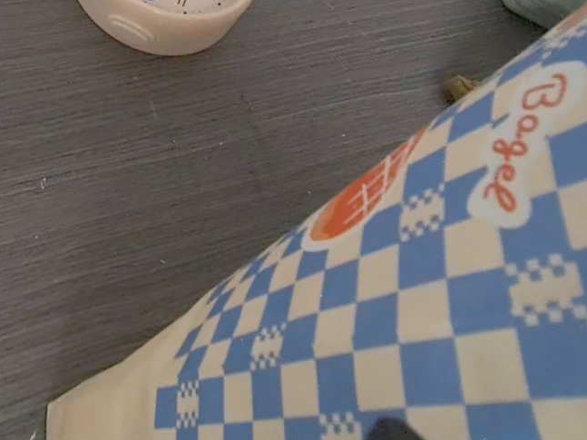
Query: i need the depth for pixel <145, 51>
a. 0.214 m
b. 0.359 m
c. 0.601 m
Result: b. 0.359 m
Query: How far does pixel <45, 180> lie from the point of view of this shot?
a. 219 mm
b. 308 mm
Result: b. 308 mm
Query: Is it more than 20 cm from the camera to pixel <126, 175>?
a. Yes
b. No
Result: a. Yes
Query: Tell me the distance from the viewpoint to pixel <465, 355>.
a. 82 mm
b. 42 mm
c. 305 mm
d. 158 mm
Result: d. 158 mm
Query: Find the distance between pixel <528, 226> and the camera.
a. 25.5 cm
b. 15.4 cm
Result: b. 15.4 cm
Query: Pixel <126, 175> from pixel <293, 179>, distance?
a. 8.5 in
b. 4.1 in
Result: b. 4.1 in
